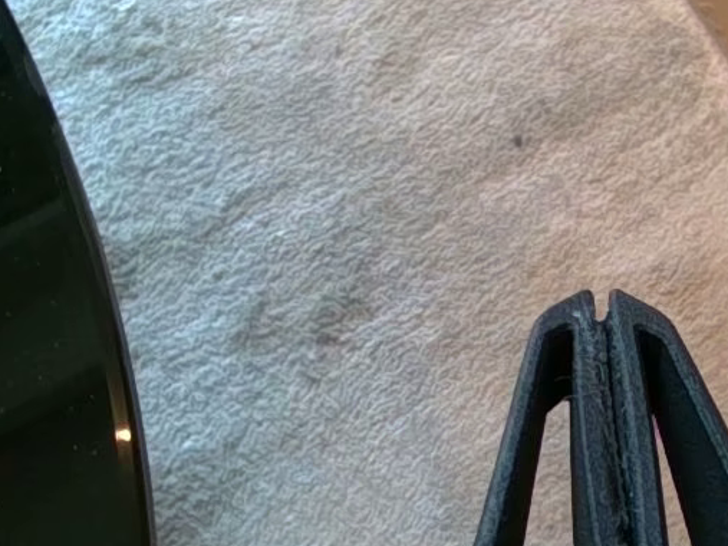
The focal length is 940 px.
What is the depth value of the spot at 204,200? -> Around 757 mm.
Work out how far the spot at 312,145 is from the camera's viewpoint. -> Around 761 mm.
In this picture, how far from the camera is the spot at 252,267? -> Around 736 mm.
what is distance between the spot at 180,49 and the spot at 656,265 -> Around 409 mm.
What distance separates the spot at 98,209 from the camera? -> Around 758 mm.
